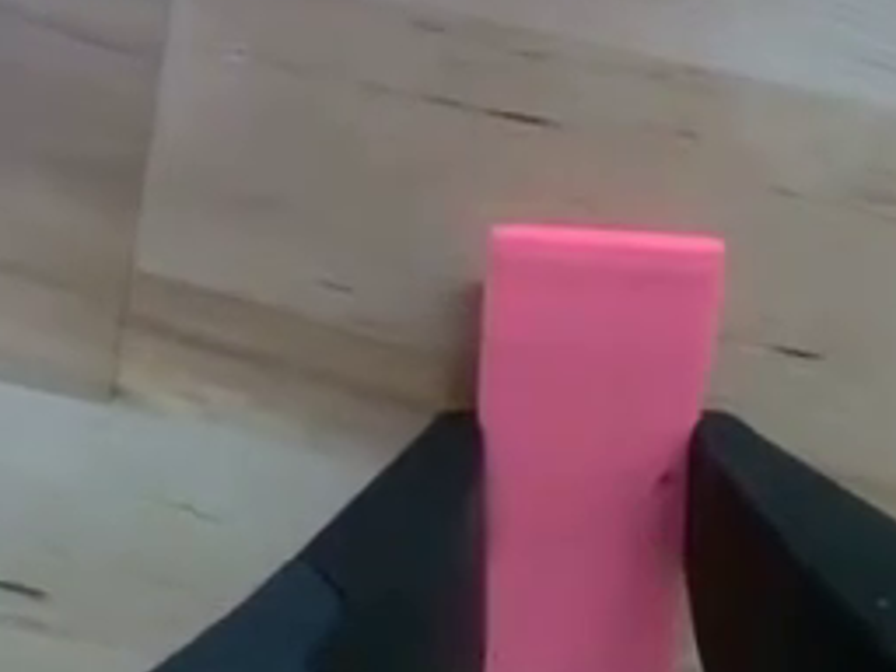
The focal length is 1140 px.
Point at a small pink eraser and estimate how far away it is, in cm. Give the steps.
Location: (600, 306)
Opposite edges: (489, 462), (684, 477)
Apparent span = sqrt((684 - 489)^2 + (477 - 462)^2) = 196 px
Real span: about 1.6 cm
Distance = focal length * real span / apparent span = 1140 * 1.6 / 196 = 9.3 cm
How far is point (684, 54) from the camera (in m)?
0.090
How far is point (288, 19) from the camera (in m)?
0.090
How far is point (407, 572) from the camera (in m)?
0.073
